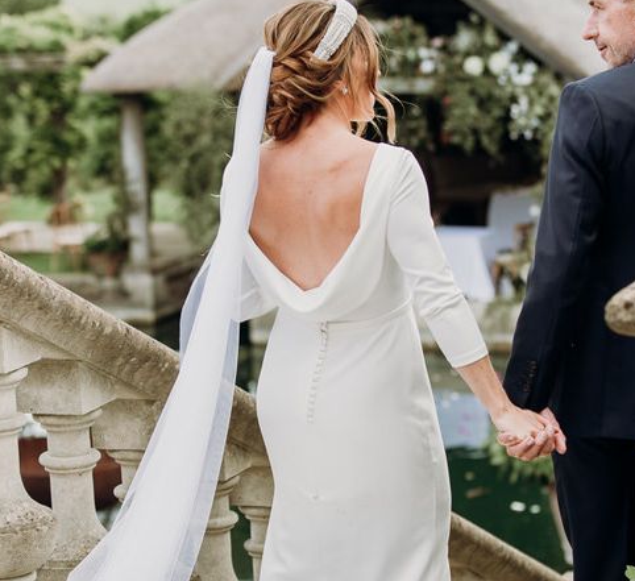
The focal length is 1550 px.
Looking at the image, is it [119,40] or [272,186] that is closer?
[272,186]

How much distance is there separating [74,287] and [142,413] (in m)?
15.2

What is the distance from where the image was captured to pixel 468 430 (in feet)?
39.0

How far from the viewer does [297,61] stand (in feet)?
10.1

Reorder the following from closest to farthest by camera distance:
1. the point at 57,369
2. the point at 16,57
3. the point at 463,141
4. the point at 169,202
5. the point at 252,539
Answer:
the point at 57,369, the point at 252,539, the point at 463,141, the point at 16,57, the point at 169,202

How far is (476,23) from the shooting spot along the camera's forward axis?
51.1 feet

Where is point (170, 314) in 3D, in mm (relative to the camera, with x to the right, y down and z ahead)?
(-1658, 268, 17556)

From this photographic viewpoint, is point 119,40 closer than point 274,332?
No

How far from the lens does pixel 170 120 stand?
16.6 m

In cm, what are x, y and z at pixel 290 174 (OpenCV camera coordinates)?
(-5, -23, 306)

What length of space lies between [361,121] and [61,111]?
2269cm

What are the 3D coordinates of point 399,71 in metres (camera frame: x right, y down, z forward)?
(0.82, -2.18, 15.50)

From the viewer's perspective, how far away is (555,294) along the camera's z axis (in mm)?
3136

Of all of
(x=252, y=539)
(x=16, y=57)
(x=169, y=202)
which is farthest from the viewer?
(x=169, y=202)

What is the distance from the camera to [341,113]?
10.2 ft

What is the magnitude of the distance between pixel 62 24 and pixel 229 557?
74.2ft

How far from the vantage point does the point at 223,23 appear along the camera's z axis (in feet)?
55.6

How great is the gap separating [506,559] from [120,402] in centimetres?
143

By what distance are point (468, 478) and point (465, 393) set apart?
8.92 feet

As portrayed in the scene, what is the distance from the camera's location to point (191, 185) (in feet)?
54.9

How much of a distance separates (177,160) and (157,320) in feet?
5.89

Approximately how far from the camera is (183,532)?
2837 mm

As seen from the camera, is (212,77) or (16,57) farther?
(16,57)
